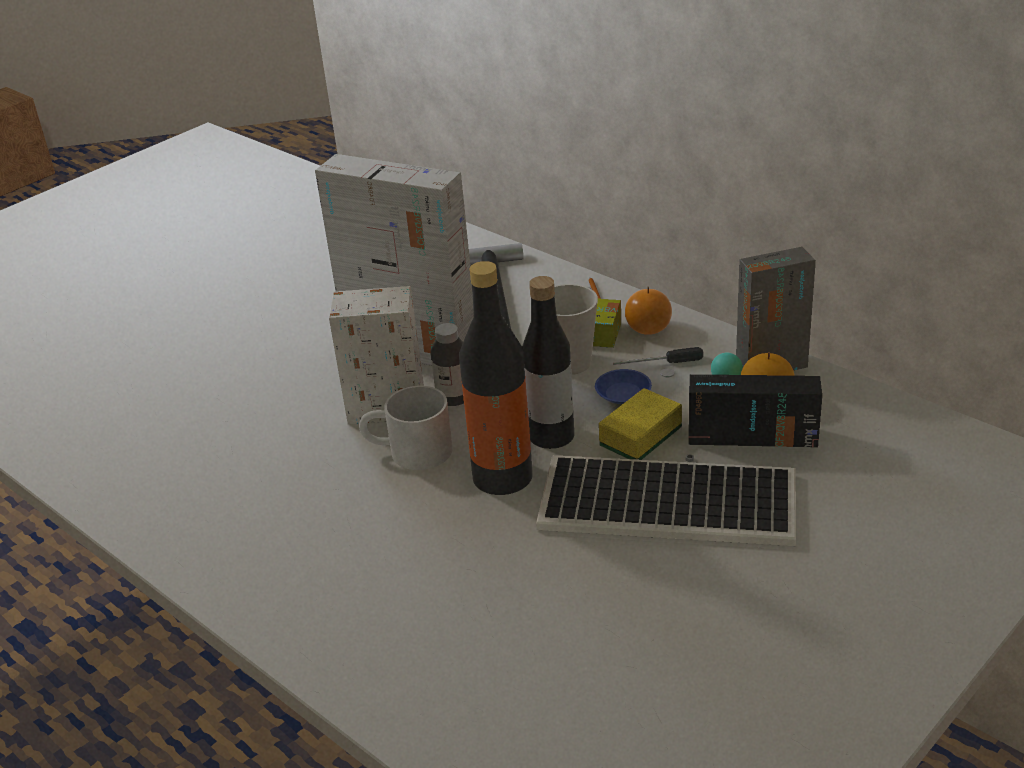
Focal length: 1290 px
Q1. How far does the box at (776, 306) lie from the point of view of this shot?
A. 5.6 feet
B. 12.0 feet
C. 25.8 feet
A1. A.

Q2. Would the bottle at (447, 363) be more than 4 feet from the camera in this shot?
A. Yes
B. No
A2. A.

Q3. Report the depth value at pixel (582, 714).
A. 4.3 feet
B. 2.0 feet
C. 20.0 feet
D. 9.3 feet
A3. A.

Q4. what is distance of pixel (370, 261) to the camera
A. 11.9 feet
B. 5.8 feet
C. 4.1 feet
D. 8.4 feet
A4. B.

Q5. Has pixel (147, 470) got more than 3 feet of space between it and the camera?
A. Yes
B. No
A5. A.

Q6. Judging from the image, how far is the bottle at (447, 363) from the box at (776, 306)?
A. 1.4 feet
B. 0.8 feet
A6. A.

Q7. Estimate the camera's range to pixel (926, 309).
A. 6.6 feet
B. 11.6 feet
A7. A.

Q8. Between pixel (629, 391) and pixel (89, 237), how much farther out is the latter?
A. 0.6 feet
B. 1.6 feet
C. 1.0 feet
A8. B.

